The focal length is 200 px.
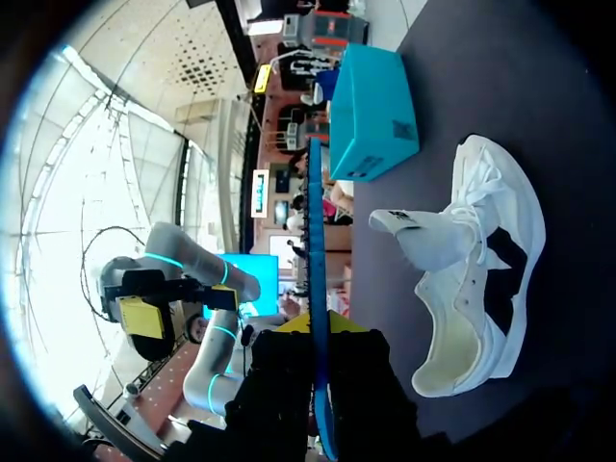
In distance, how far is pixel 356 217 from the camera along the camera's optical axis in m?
0.879

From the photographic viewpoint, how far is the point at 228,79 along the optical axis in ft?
13.823

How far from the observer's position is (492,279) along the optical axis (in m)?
0.122

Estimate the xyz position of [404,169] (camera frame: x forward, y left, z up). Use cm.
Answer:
(43.0, -19.5, 15.7)

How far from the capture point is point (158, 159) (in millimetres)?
3717

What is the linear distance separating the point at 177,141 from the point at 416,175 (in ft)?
21.110

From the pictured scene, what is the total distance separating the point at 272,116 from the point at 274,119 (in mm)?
132

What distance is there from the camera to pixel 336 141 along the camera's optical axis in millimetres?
688

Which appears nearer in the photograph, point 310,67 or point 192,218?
point 310,67

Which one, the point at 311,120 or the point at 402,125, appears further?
the point at 311,120

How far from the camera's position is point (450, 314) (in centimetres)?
17.3

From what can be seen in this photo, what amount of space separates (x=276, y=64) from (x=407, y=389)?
20.479 ft

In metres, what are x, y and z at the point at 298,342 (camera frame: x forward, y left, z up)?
(0.077, 0.009, -0.044)

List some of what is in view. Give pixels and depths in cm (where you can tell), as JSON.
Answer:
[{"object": "teal shoebox", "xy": [371, 110], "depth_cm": 33.4}, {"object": "black insole", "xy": [315, 242]}, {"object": "white shoe", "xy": [483, 279], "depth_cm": 12.4}]

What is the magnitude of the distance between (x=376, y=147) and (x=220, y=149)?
6044 millimetres

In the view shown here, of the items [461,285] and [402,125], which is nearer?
[461,285]

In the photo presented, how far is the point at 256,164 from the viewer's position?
20.337ft

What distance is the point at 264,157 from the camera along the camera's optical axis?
603.4 cm
